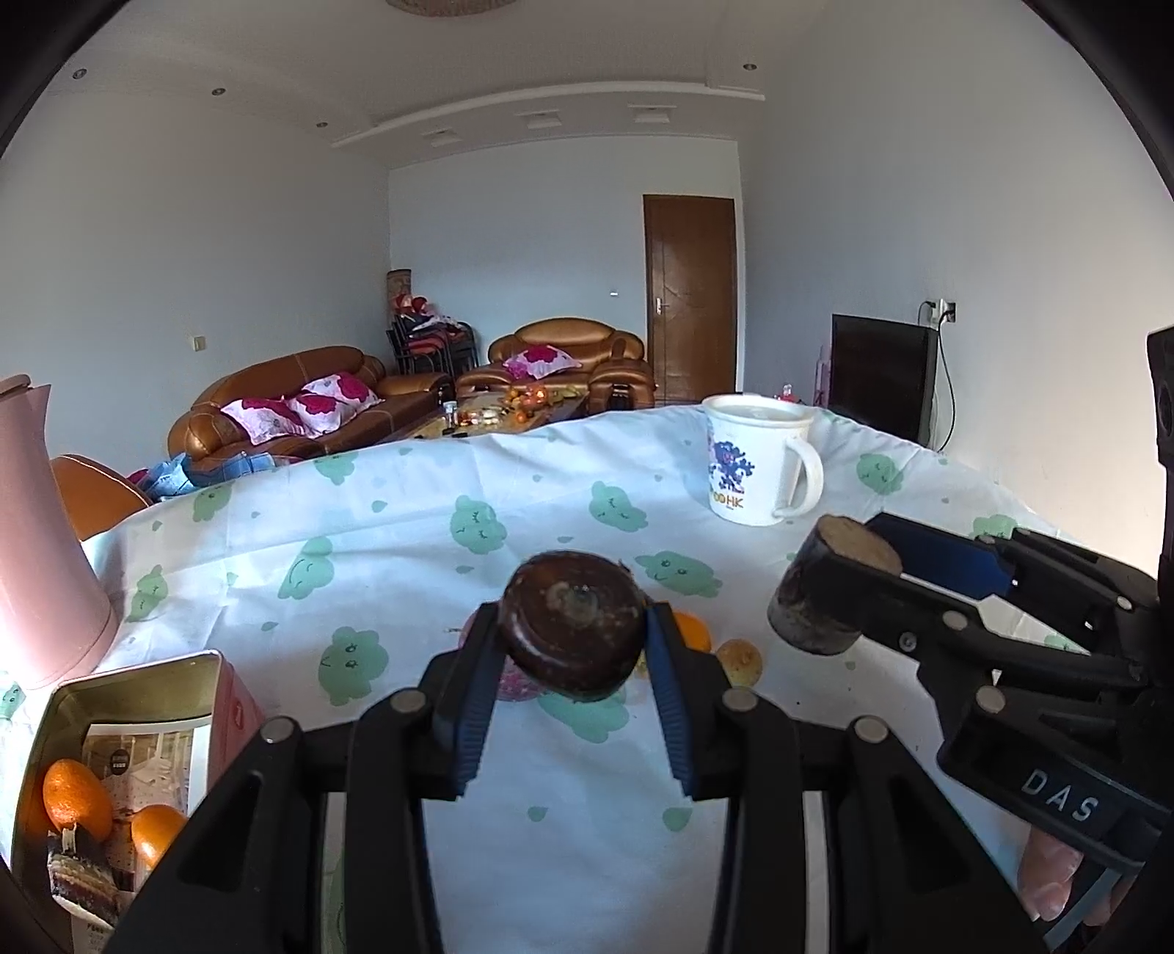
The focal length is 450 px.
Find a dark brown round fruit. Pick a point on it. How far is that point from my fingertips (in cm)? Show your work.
Where the fingertips would meet: at (573, 619), depth: about 13.1 cm
Dark brown round fruit: at (572, 610), depth: about 10.6 cm
Forward = object depth - fingertip depth = 10.6 - 13.1 = -2.5 cm
Right of the fingertips: about 0.0 cm
Down from the fingertips: about -0.9 cm
Distance = sqrt(forward^2 + right^2 + down^2) = sqrt((-2.5)^2 + 0.0^2 + (-0.9)^2) = 2.7 cm
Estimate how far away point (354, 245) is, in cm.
329.0
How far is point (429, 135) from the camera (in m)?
2.913
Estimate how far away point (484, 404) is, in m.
2.231
